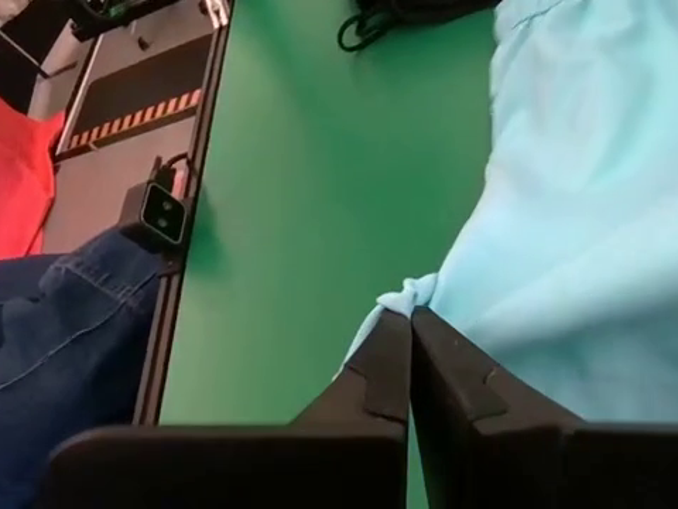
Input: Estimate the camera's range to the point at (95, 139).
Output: about 2.55m
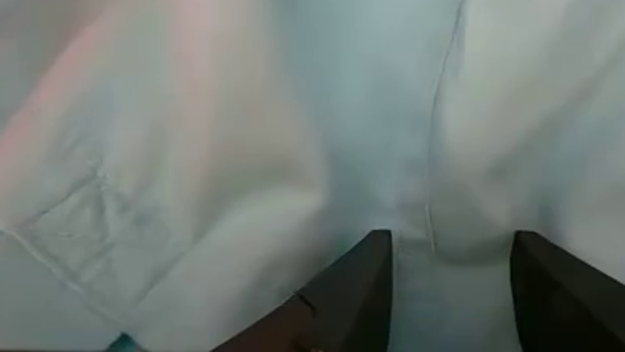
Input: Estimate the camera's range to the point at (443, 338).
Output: about 0.11m
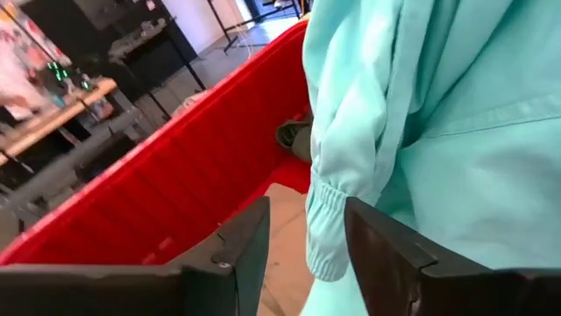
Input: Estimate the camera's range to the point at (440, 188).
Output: about 0.14m
